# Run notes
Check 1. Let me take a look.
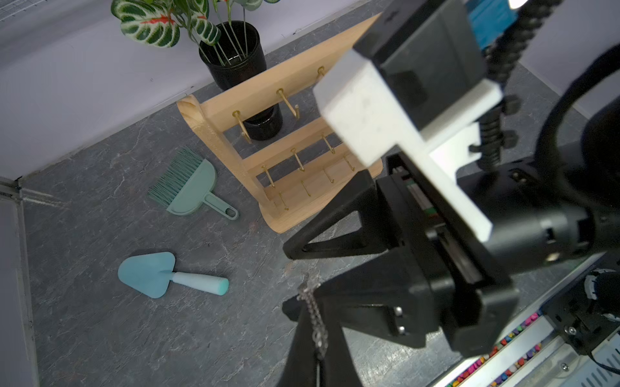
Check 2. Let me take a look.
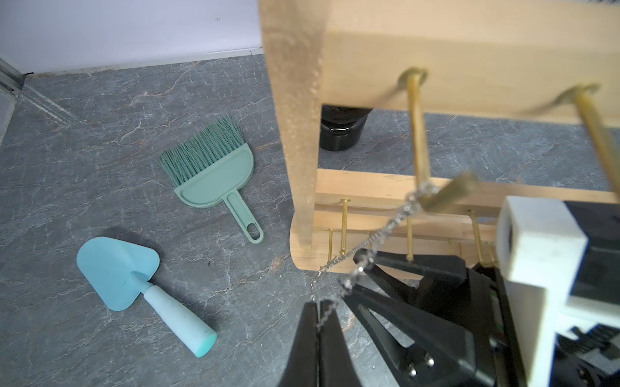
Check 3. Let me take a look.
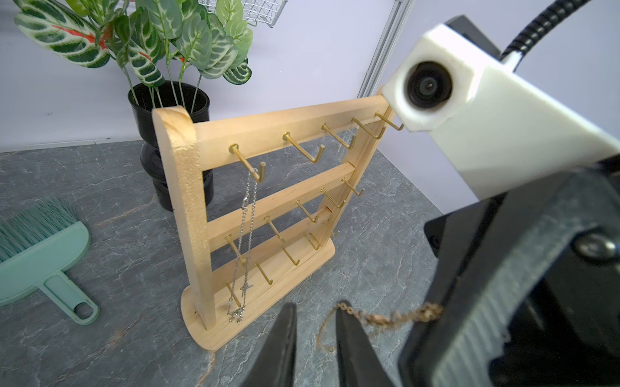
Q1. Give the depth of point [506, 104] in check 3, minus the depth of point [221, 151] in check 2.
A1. -252 mm.

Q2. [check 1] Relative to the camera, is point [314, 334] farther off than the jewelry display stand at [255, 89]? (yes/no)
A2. No.

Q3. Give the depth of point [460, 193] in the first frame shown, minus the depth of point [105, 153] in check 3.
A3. -337 mm.

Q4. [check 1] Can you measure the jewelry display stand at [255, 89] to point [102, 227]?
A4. ~485 mm.

